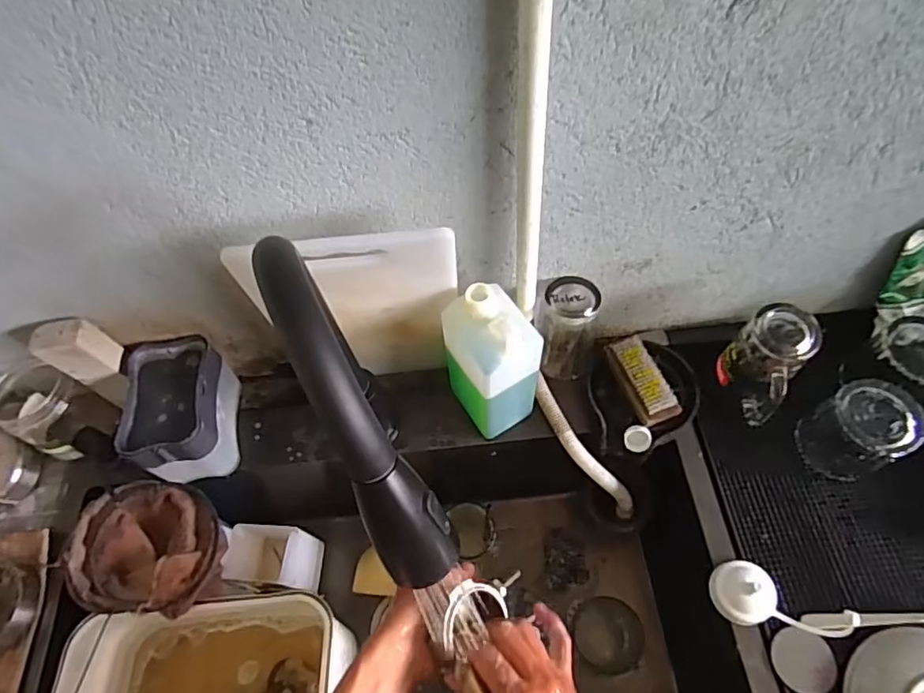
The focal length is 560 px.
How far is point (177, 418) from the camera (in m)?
0.591
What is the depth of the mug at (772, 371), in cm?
61.1
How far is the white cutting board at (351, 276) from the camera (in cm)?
56.9
